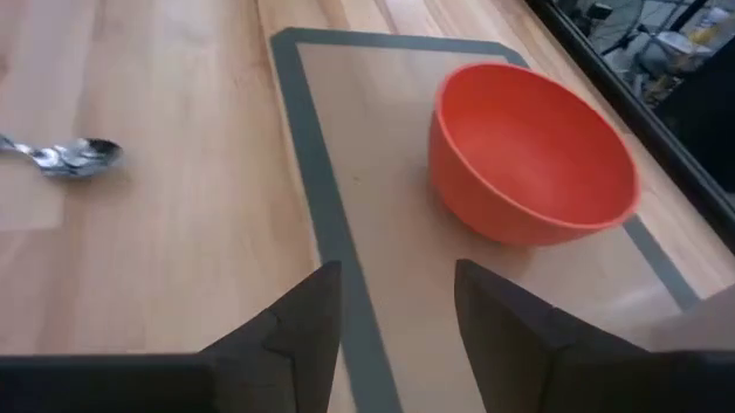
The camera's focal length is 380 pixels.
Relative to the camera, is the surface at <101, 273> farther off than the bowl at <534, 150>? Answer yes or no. no
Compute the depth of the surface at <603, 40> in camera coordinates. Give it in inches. ~79.1 in
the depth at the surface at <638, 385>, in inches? ~1.8 in
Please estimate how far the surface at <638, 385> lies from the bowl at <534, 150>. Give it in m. ~0.303 m
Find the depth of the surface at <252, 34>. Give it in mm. ~358 mm
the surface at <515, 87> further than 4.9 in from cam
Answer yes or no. yes
